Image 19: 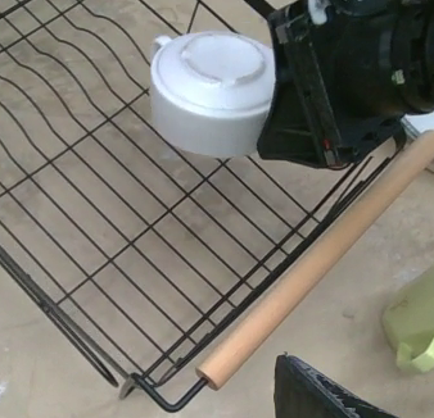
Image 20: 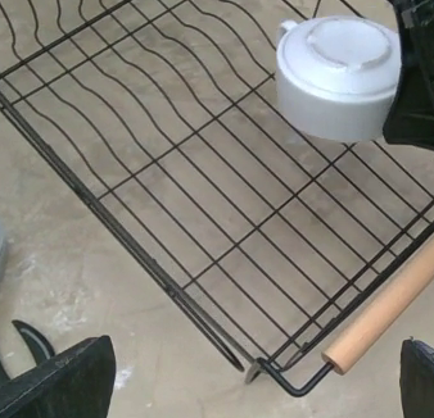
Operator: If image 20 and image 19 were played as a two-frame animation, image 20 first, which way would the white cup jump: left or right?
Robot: Left
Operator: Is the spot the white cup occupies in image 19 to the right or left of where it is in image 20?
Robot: Left
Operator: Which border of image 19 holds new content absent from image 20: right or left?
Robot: Right
